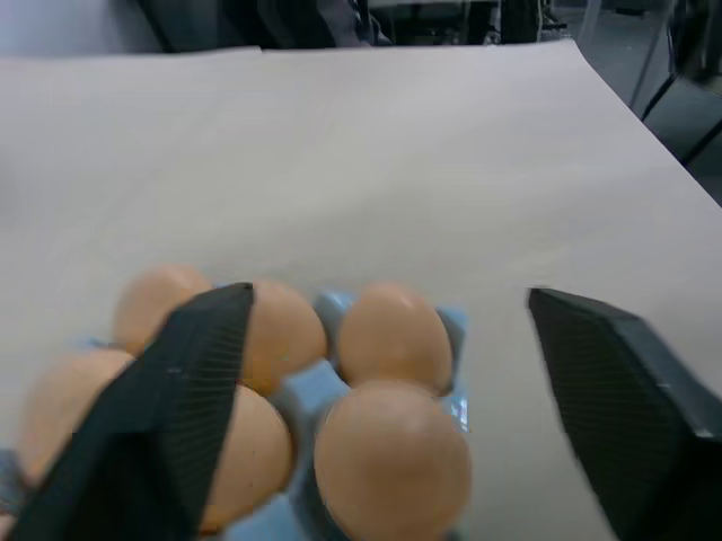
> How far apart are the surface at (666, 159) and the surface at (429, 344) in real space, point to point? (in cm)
29.8 centimetres.
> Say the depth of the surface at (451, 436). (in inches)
4.5 inches.
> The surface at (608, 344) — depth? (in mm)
73 millimetres.
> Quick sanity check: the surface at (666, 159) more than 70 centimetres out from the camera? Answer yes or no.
No.
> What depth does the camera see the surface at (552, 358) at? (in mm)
90 millimetres.
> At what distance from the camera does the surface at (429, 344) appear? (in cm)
14.9 centimetres.
